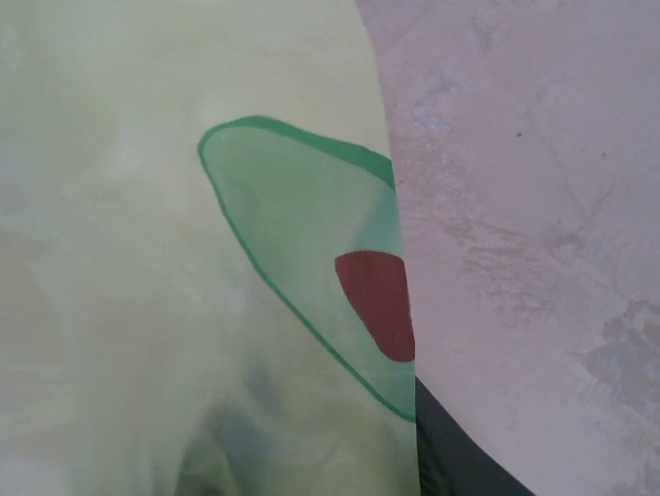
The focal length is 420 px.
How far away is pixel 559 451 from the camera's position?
0.27m

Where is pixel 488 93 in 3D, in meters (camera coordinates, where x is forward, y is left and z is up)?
(0.330, -0.127, 0.123)

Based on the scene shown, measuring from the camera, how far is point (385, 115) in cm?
31.4

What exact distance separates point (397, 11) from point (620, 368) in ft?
1.04

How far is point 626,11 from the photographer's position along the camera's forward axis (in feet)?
1.21

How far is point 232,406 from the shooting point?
0.24 metres

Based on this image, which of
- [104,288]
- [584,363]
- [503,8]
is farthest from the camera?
[503,8]

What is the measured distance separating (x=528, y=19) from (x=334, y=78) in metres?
0.19

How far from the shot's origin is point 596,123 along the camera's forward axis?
0.33 m

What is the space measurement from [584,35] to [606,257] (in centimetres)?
19.9

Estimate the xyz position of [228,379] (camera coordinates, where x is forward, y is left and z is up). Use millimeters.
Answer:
(244, 60, -77)

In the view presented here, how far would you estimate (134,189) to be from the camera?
0.27 meters

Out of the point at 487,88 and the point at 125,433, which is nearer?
the point at 125,433

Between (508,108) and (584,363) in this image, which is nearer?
(584,363)

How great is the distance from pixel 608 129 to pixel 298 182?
0.26m

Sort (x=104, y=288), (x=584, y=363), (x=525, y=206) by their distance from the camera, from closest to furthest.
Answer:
(x=104, y=288)
(x=584, y=363)
(x=525, y=206)

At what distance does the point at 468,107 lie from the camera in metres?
0.32

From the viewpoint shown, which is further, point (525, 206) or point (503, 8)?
point (503, 8)

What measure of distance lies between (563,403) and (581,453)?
0.03 metres

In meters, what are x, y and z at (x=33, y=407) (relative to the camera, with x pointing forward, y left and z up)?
(0.233, 0.168, -0.090)

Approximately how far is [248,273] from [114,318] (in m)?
0.09

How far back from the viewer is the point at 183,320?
0.839ft

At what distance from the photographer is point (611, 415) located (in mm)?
275
